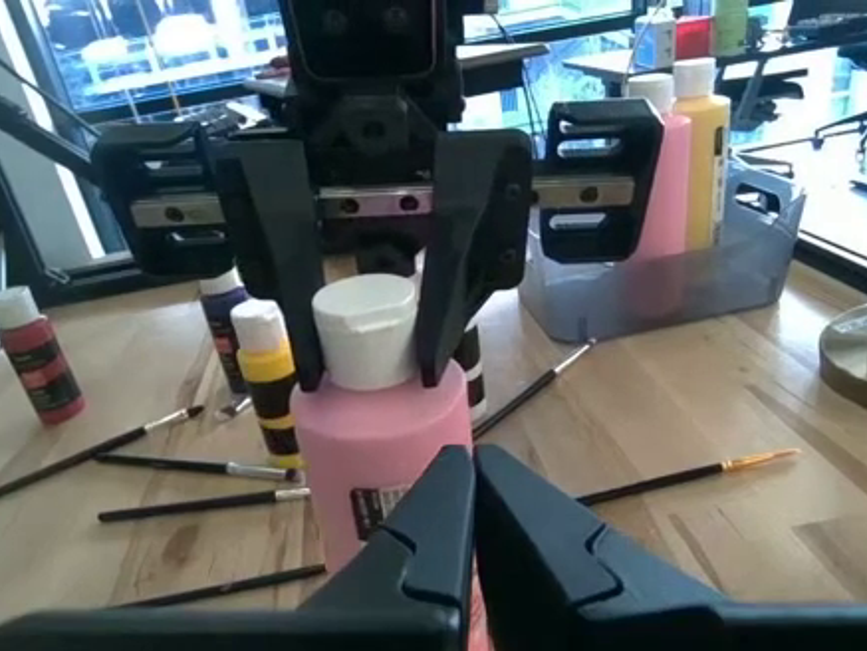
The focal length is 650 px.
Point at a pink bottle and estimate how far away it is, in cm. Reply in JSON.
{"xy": [377, 423], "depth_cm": 16.0}
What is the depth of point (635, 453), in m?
0.349
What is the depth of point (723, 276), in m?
0.453
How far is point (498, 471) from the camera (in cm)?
9.2
